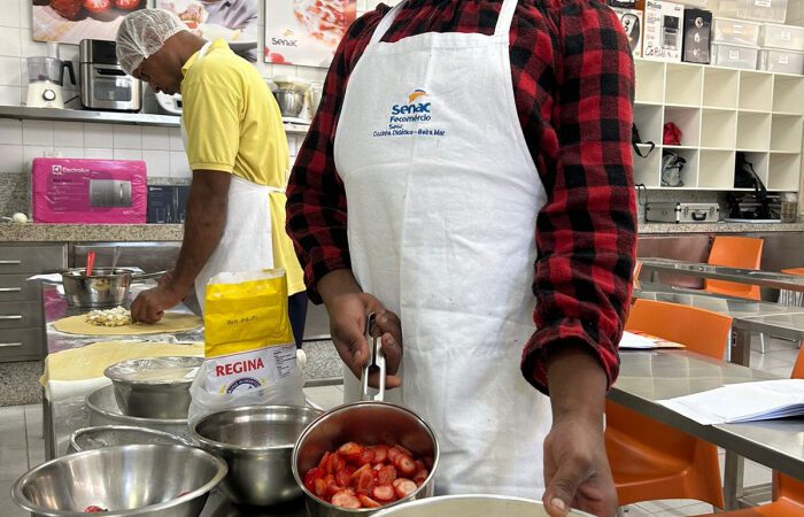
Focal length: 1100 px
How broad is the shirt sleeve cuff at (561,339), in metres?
That'd be about 0.126 metres.
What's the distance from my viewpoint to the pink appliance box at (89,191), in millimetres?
4922 millimetres from the camera.
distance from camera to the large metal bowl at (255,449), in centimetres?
The large metal bowl at (255,449) sits about 154.6 centimetres away.
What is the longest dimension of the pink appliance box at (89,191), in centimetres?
Best guess, 51.8 centimetres.
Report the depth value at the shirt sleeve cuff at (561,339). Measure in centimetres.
Estimated at 147.6 centimetres.
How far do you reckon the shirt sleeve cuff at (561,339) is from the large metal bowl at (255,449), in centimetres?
Estimated: 45.3 centimetres.
